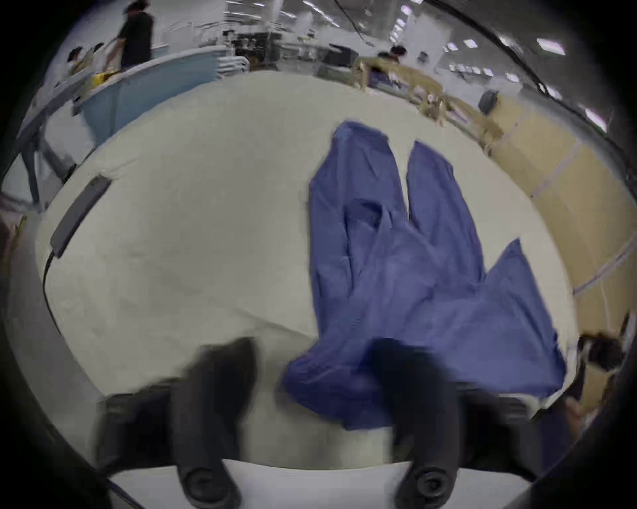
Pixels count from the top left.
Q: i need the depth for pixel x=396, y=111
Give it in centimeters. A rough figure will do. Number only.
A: 47
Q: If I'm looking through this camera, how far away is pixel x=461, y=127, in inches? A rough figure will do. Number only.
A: 46
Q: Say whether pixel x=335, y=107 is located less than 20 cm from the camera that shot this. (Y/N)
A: N
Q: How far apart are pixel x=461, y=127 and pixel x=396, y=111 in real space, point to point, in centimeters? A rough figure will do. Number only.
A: 149
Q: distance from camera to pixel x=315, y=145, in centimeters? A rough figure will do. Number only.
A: 25
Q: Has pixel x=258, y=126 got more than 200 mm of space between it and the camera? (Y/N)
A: Y
